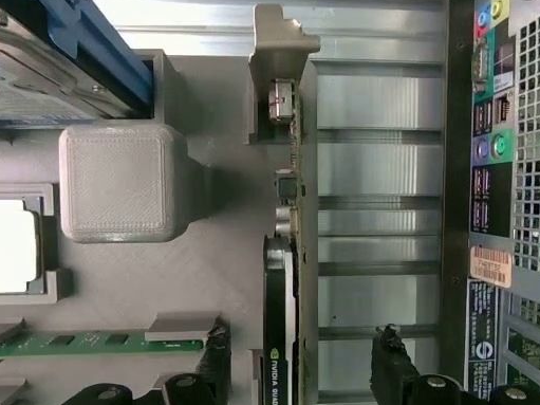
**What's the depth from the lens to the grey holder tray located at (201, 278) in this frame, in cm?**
24.2 centimetres

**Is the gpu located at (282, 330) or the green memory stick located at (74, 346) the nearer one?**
the gpu

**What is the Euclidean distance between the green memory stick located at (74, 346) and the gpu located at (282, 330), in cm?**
12.3 centimetres

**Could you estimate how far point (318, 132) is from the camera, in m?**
0.248 metres

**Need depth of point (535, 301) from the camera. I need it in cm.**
17.7 centimetres

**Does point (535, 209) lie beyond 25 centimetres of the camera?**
no

